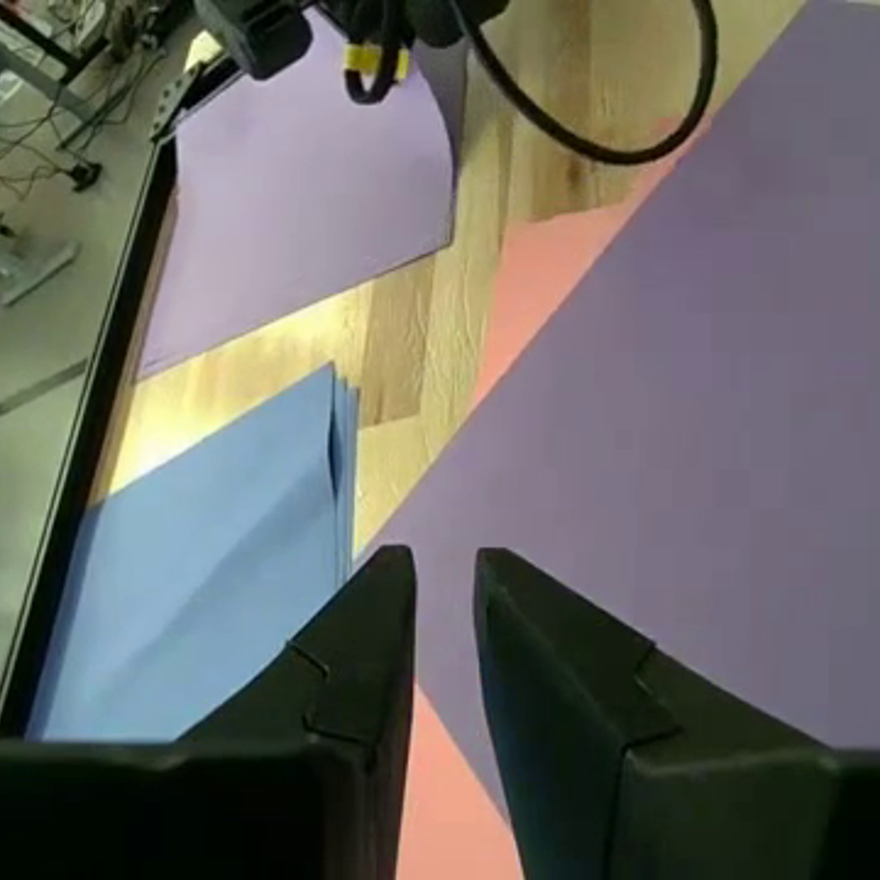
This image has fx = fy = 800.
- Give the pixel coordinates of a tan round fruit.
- not in view
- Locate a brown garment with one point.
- can't see any brown garment
- Give a pixel on a pink sheet, and its distance along the optical axis in centimeters.
- (556, 272), 35.2 centimetres
- At which pixel can you see any cornerwise purple sheet, and how far away, in centimeters?
- (849, 394), 24.8 centimetres
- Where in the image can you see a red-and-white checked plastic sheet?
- red-and-white checked plastic sheet not visible
